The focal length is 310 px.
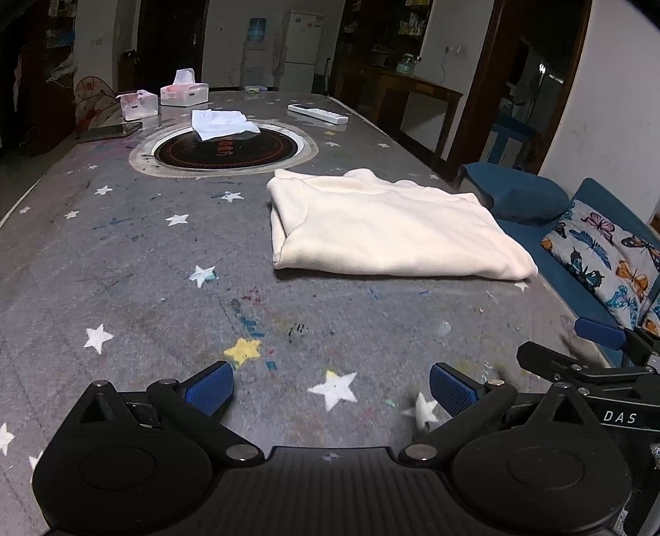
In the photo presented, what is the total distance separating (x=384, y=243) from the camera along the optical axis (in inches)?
9.72

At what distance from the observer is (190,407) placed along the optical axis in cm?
7.8

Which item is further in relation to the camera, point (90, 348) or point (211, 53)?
point (211, 53)

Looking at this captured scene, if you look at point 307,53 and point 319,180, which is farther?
point 307,53

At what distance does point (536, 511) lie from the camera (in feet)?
0.112

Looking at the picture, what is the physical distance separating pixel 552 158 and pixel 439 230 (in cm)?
181.8

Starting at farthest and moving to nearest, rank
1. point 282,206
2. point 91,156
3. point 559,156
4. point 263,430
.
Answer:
point 559,156 > point 91,156 > point 282,206 > point 263,430

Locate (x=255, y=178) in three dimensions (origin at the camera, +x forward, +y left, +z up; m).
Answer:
(0.347, 0.093, 0.136)

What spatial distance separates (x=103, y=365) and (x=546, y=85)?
166.33 inches

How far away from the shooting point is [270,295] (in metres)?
0.217

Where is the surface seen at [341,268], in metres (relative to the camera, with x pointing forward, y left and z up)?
(0.232, -0.007, 0.017)

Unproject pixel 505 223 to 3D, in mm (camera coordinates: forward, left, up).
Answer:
(1105, -720, 278)

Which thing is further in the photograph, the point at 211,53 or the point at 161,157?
the point at 211,53

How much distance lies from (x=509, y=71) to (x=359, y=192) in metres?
2.555

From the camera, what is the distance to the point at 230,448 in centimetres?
6.1

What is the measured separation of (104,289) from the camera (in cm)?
18.9

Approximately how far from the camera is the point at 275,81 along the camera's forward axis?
3.666 metres

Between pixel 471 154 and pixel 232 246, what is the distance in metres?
2.598

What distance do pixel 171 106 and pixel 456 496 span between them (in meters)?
0.898

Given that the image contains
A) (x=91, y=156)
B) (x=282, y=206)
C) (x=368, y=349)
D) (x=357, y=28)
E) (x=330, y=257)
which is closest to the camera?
(x=368, y=349)

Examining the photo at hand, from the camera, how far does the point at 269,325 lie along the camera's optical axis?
19.7 cm

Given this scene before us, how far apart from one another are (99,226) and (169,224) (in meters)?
0.084

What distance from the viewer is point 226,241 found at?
0.251 metres
